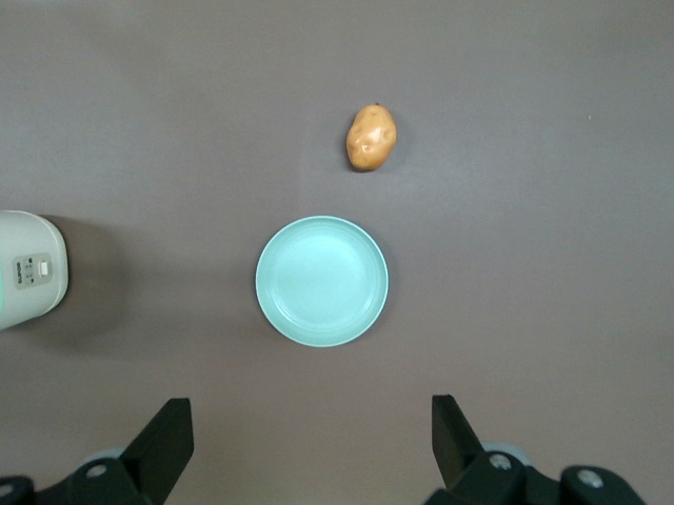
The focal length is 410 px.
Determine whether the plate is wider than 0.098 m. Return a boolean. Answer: True
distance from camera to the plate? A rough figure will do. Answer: 0.62 m.
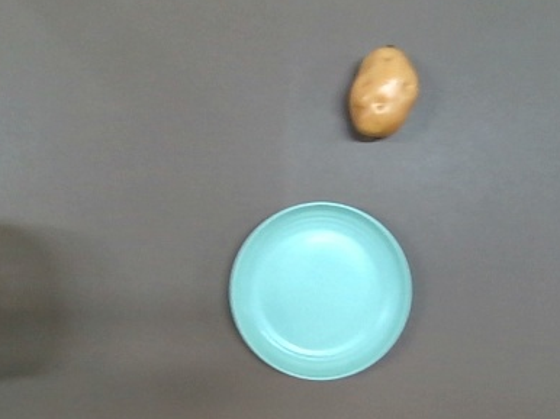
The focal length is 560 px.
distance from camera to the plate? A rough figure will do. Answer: 0.63 m.
